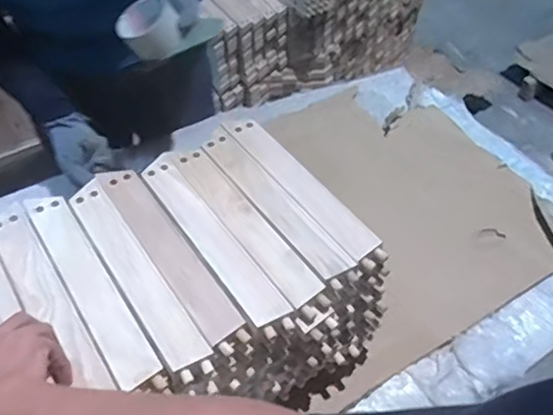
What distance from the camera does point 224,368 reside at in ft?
2.065

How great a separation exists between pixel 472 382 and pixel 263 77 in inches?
55.84

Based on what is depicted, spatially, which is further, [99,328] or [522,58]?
[522,58]

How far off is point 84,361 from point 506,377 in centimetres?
53.4

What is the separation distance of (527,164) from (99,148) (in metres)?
0.749

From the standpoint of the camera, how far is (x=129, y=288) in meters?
0.650

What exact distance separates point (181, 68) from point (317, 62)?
0.992 metres

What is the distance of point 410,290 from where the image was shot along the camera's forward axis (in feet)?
2.783

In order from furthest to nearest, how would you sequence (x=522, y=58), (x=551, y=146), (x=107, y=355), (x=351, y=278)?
(x=522, y=58) > (x=551, y=146) > (x=351, y=278) > (x=107, y=355)

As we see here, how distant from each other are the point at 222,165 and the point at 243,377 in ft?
0.904

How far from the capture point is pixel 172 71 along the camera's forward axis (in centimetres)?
120.0

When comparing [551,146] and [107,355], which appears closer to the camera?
[107,355]

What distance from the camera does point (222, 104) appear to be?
1.919 meters

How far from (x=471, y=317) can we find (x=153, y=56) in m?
0.606

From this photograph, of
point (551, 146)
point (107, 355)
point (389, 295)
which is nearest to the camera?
point (107, 355)

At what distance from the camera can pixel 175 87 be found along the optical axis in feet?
4.034

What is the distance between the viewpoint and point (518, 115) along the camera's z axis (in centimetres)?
240.5

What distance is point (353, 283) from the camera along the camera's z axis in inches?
27.02

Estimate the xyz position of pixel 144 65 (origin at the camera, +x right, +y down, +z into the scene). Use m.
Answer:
(-0.197, -0.213, 0.903)

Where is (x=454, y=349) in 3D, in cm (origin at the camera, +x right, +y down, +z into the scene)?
(24.6, 19.6, 81.2)

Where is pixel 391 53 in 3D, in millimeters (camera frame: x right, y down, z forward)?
(463, -624, 2384)

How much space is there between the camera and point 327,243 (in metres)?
0.680

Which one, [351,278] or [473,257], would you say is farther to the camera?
[473,257]
